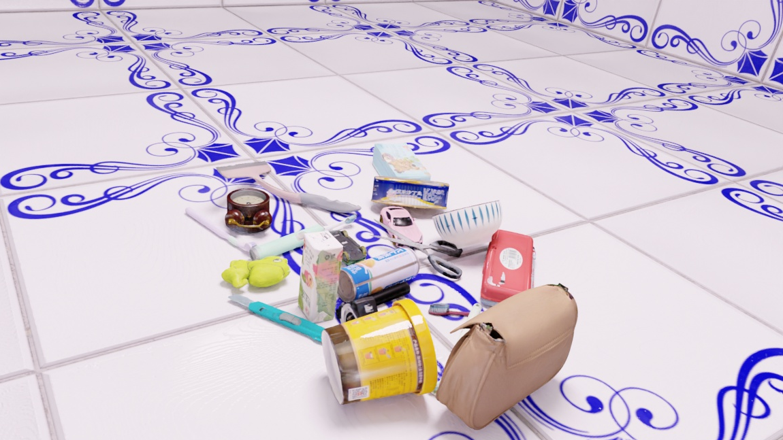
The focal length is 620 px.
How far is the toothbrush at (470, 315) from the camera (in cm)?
85.2
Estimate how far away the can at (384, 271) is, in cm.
96.5
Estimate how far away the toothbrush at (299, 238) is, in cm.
107.0
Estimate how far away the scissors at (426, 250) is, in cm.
104.7
